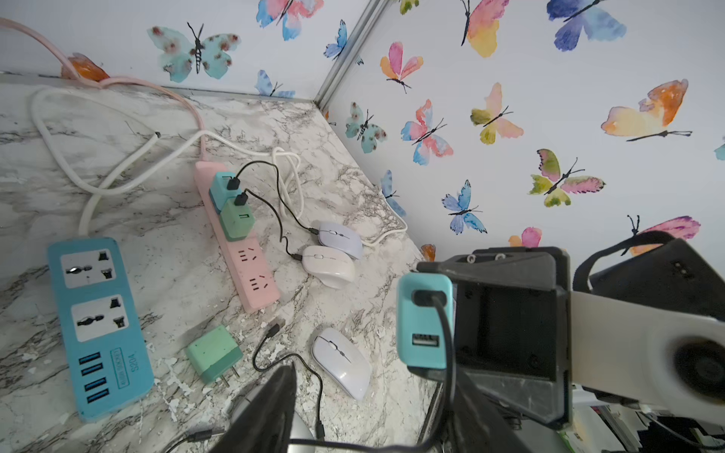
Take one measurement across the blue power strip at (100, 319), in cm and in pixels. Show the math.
Actual size ≈ 15.9 cm
Opposite edges: (84, 239), (118, 409)
Apparent size = √((118 − 84)² + (409 − 239)²) = 173 px
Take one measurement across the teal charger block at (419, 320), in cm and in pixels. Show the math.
Actual size ≈ 2.5 cm
Opposite edges: (397, 320), (453, 321)
Apparent size = √((453 − 397)² + (321 − 320)²) = 56 px
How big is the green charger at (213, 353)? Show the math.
Actual size ≈ 4.5 cm
Opposite edges: (202, 336), (225, 371)
Apparent size = √((225 − 202)² + (371 − 336)²) = 42 px
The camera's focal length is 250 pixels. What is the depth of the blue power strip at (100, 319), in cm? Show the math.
Distance = focal length × actual size ÷ apparent size = 250 × 15.9 ÷ 173 = 23.0 cm
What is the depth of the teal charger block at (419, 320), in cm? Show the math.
Distance = focal length × actual size ÷ apparent size = 250 × 2.5 ÷ 56 = 11.2 cm
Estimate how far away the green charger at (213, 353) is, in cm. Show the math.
Distance = focal length × actual size ÷ apparent size = 250 × 4.5 ÷ 42 = 26.8 cm
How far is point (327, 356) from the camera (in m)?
0.373
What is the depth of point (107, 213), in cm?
30.5
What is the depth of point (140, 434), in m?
0.239
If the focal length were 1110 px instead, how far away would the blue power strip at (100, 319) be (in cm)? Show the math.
Distance = focal length × actual size ÷ apparent size = 1110 × 15.9 ÷ 173 = 102.0 cm
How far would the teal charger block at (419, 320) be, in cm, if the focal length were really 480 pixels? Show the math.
Distance = focal length × actual size ÷ apparent size = 480 × 2.5 ÷ 56 = 21.4 cm
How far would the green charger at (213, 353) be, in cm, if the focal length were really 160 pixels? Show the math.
Distance = focal length × actual size ÷ apparent size = 160 × 4.5 ÷ 42 = 17.1 cm
